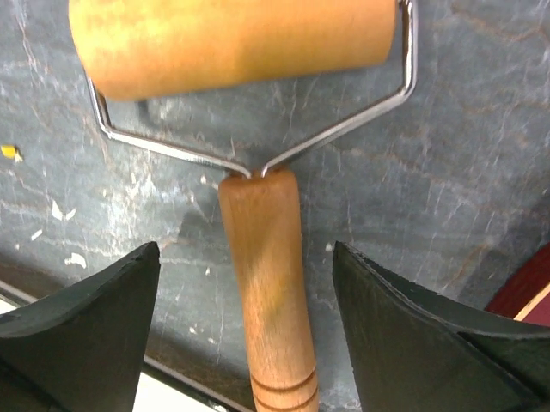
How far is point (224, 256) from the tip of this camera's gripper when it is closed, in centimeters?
2.1

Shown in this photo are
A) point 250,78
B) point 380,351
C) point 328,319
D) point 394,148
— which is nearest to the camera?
point 380,351

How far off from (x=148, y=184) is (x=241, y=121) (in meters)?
0.05

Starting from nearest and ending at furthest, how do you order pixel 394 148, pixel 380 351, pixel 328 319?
pixel 380 351 < pixel 394 148 < pixel 328 319

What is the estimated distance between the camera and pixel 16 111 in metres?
0.15

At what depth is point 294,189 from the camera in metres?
0.14

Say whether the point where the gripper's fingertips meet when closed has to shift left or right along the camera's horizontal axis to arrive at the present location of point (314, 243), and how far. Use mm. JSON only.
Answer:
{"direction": "right", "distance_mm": 28}

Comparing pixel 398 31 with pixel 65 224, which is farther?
pixel 65 224

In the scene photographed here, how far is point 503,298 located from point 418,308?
0.312 feet

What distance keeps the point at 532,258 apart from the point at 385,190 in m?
0.07

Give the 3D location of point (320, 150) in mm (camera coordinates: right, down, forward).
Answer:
(18, -22, 151)

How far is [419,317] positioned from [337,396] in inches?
4.98

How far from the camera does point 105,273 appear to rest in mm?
104

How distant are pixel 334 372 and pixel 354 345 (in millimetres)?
69

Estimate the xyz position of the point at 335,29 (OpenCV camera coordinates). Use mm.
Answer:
(18, -53, 113)

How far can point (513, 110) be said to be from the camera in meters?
0.14

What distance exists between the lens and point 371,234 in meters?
0.16

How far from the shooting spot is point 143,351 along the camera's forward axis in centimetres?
12.2

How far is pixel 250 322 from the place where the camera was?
14.8 centimetres

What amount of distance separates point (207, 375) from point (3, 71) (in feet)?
0.55

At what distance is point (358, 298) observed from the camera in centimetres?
11.5

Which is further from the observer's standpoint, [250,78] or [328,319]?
[328,319]

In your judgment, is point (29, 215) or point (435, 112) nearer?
point (435, 112)

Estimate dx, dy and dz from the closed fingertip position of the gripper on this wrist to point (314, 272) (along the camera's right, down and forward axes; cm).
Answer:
(2.9, 1.2, 1.6)

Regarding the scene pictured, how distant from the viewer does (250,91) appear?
0.15 m

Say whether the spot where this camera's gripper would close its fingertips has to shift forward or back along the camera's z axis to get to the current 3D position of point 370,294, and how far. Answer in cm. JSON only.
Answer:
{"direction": "back", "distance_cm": 4.5}

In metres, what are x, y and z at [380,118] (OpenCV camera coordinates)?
(0.040, -0.034, 0.146)
